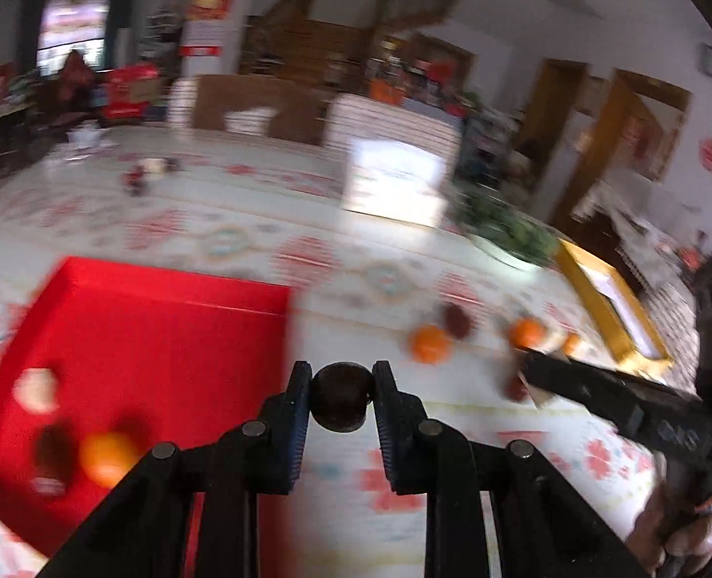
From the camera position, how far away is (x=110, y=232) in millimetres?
259

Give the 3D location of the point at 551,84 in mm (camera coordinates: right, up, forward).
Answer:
(2378, 2441, 2440)

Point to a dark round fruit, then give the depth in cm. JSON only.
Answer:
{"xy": [340, 397], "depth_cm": 10.9}

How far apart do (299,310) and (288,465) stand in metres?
0.198

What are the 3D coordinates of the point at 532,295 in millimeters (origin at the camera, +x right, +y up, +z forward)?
(263, -10, 397)

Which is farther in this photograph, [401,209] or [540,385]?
[401,209]

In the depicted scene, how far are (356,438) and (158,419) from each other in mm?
133

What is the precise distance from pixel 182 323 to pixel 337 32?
4.219 meters

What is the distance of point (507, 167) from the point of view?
3245 mm

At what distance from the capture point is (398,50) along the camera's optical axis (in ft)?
7.185

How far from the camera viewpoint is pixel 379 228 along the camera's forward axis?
0.404 metres

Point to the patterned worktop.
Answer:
(393,480)

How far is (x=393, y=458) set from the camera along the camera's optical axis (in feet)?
0.234

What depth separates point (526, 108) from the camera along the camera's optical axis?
9.298 ft

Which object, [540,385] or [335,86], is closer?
[540,385]

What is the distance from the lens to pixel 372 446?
18.5 centimetres

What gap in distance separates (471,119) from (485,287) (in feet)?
12.465

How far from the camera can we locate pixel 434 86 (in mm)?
2450

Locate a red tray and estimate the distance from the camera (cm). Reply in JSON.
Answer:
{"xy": [146, 314], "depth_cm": 20.2}

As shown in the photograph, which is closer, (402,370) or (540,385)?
(540,385)
